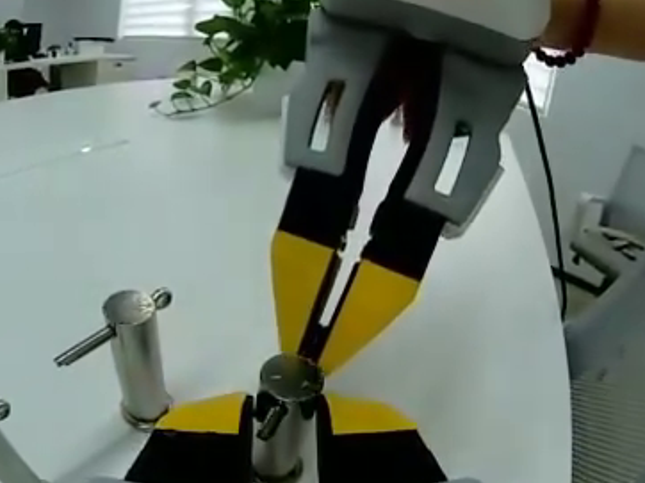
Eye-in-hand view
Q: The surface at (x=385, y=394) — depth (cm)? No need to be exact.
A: Close to 19 centimeters.
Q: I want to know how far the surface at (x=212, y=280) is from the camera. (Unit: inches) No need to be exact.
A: Roughly 10 inches.
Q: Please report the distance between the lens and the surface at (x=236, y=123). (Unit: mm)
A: Its depth is about 660 millimeters.
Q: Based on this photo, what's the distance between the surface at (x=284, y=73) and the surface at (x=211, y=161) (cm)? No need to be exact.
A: Around 37 centimeters, point to point.
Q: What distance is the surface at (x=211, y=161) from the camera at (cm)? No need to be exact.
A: The depth is 46 centimeters.
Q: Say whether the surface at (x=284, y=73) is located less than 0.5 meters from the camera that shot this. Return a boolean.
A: false
